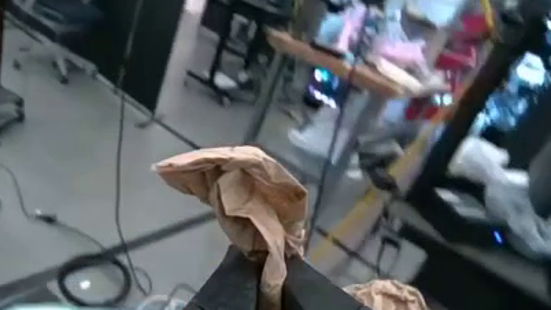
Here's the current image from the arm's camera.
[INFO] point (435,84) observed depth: 8.3 feet.
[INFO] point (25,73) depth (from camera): 11.2 feet.
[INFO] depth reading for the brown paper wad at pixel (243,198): 0.3 feet.
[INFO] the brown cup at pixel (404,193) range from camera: Not in view.
